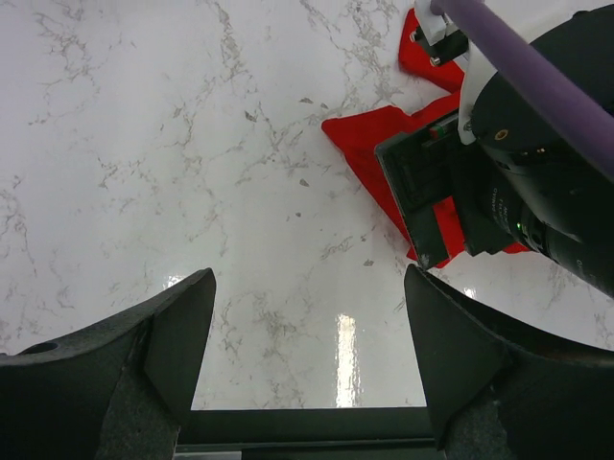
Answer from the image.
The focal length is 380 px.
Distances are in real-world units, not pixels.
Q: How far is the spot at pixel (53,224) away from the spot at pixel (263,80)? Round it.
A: 24 cm
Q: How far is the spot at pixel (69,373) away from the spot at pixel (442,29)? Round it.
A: 20 cm
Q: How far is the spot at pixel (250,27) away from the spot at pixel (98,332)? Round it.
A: 40 cm
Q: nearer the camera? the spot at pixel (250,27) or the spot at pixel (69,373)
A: The spot at pixel (69,373)
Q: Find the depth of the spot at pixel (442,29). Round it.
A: 18 cm
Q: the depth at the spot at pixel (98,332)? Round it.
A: 8 cm
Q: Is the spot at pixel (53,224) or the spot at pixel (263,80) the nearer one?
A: The spot at pixel (53,224)
